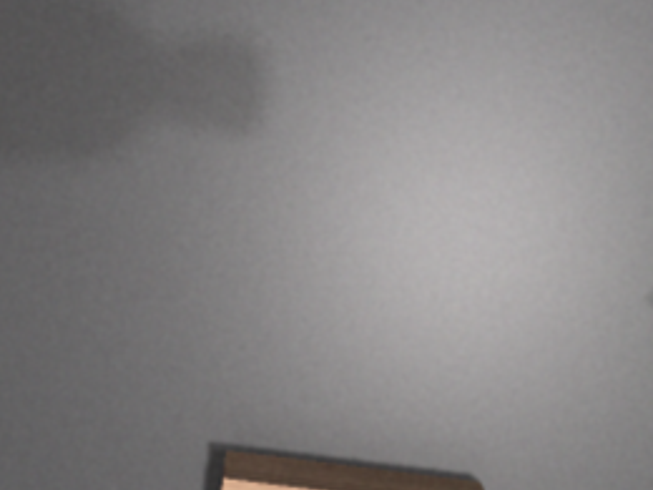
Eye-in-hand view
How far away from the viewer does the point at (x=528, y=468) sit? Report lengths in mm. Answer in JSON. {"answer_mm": 344}
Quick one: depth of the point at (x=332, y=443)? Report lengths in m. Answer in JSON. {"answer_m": 0.338}
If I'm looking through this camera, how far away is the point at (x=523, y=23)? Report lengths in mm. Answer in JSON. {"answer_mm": 306}
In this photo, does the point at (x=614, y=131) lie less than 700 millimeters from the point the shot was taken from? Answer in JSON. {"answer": true}
